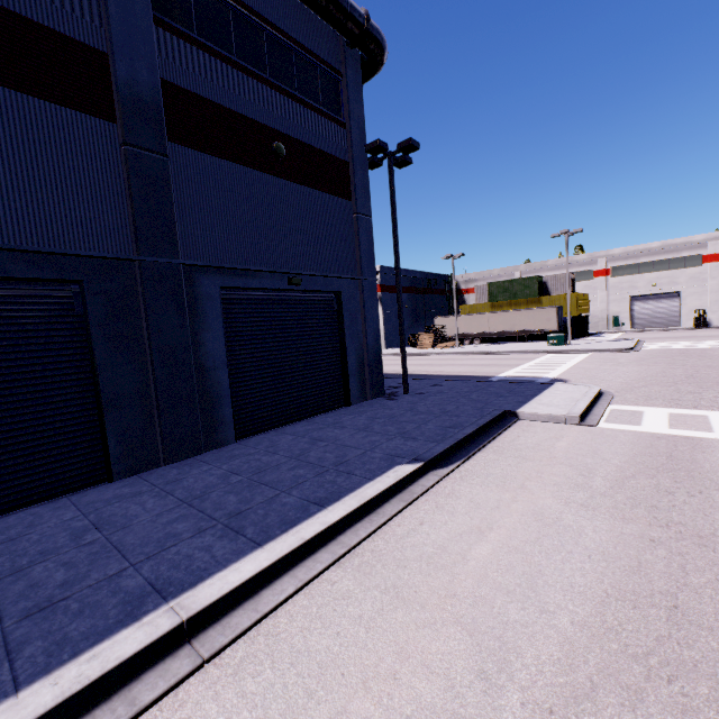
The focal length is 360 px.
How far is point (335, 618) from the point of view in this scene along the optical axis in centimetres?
399

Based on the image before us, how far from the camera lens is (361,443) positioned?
9.20 m

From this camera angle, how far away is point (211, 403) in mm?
9742

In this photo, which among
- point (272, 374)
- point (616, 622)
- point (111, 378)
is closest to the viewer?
point (616, 622)

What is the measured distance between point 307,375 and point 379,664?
9.87 m

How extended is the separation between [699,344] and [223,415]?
113 ft

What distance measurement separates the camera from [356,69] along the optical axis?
1408 centimetres

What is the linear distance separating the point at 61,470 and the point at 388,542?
709 cm

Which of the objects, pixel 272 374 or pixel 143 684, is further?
pixel 272 374

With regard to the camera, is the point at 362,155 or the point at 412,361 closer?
the point at 362,155

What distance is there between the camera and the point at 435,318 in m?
49.7

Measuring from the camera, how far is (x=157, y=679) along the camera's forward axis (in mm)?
3355

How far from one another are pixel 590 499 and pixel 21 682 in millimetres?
7513

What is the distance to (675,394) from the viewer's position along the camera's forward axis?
1263 centimetres

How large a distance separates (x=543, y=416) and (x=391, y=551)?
296 inches

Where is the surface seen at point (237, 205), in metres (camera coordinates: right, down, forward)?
(-3.51, -4.45, 10.36)

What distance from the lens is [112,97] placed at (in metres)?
8.03

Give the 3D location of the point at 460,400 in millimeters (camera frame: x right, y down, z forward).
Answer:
(3701, 1510, 13234)

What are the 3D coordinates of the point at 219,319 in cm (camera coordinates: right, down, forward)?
(-386, -110, 992)

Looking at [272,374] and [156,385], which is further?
[272,374]

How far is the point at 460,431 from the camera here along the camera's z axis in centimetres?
940

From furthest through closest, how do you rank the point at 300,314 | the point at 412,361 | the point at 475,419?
the point at 412,361, the point at 300,314, the point at 475,419

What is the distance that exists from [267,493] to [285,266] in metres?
7.46
